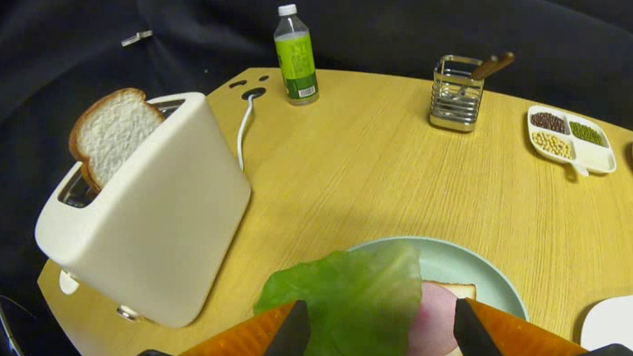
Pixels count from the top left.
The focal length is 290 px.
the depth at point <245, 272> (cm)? Around 30 centimeters
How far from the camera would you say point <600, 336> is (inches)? Around 6 inches
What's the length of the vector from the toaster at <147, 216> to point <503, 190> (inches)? Around 15 inches
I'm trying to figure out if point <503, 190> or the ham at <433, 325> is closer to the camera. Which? The ham at <433, 325>
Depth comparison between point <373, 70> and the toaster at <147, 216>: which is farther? Point <373, 70>
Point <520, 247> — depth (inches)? Around 10 inches
